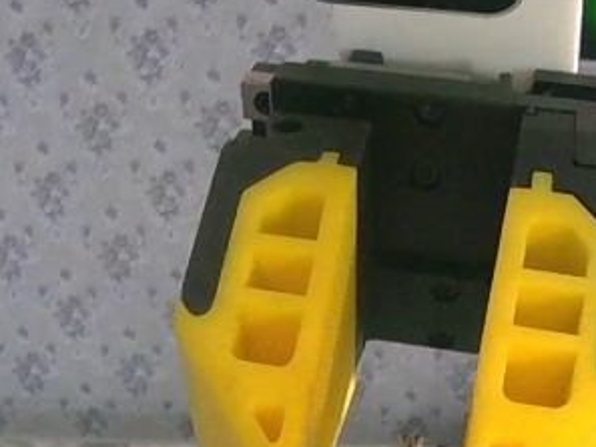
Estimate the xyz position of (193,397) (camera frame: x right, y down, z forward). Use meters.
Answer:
(-0.017, 0.029, 0.131)

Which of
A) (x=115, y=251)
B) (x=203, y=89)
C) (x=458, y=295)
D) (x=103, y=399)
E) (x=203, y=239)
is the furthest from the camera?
(x=103, y=399)

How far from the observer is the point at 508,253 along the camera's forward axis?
0.428ft

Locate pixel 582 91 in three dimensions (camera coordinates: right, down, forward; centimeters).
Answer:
(6.1, -2.9, 16.5)

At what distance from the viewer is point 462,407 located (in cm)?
78.6

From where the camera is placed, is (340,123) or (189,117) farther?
(189,117)

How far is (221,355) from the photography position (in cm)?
12.7

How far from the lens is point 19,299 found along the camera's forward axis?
2.777ft

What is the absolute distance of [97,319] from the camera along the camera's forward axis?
837 millimetres

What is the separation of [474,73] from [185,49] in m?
0.584

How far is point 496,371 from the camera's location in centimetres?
11.9

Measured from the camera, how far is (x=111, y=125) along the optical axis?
770 millimetres

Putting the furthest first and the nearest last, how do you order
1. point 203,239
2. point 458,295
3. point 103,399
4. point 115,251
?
point 103,399, point 115,251, point 458,295, point 203,239

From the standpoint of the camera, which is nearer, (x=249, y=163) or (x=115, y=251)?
(x=249, y=163)

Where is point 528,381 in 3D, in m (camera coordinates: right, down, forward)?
(0.038, 0.026, 0.124)

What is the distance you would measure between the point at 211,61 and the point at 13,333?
366 mm

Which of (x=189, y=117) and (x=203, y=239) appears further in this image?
(x=189, y=117)

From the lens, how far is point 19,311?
851 mm

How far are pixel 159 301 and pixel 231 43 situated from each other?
270 mm

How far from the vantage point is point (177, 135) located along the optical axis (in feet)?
2.497

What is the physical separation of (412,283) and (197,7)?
1.941 feet

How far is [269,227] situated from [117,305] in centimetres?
71.1

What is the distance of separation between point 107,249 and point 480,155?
27.21 inches
